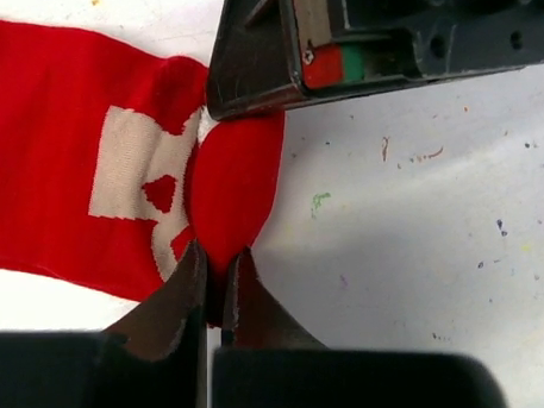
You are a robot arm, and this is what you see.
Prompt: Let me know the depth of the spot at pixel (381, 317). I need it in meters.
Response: 0.168 m.

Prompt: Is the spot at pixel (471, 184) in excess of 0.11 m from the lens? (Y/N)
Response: Y.

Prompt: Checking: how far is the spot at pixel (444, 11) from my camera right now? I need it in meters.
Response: 0.068 m.

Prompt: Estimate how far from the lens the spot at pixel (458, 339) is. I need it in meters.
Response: 0.171 m.

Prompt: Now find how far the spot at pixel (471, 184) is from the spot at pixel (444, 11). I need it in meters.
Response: 0.121 m.

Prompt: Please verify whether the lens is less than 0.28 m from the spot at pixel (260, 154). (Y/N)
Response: Y.

